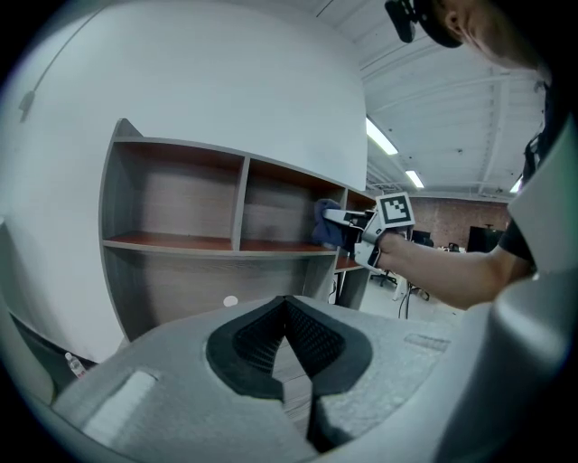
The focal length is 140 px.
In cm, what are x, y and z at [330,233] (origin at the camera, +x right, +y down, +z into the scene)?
(10.1, 1.0, 31.5)

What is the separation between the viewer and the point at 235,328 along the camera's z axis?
0.061m

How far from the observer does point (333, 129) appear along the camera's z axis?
0.536 metres

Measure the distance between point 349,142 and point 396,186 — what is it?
4.791 m

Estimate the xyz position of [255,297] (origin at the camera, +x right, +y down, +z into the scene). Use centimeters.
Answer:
(-12.3, 25.0, 46.8)

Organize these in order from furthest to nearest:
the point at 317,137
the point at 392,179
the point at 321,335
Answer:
the point at 392,179
the point at 317,137
the point at 321,335

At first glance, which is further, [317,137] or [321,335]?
[317,137]

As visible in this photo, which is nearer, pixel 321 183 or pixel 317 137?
pixel 321 183

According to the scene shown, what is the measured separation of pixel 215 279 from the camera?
0.394m

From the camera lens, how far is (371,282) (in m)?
2.590

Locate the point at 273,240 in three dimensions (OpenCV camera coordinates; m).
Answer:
(-0.053, 0.036, 0.470)

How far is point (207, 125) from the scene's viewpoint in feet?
1.047

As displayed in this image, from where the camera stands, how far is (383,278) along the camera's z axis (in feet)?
8.824

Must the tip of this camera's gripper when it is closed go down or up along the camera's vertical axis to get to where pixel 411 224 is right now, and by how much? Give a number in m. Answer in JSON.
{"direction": "up", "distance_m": 0.063}

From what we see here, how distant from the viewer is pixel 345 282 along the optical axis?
0.653 meters

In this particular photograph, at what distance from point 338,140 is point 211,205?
23.89 inches

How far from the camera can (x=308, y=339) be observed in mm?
74

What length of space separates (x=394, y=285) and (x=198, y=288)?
359.4cm

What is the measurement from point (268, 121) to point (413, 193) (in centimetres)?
565.7

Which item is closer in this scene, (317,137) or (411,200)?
(317,137)

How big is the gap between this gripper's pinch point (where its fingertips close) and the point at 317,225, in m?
0.243

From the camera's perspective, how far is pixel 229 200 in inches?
15.15

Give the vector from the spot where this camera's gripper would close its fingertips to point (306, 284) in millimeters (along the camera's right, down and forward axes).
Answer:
(69, 177, 439)

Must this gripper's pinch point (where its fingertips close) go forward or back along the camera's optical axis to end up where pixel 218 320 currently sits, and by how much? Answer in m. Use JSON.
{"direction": "back", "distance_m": 0.042}

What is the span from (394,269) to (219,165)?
485 millimetres

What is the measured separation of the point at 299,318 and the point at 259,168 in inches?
13.62

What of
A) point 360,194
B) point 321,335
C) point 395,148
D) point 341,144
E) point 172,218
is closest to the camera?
point 321,335
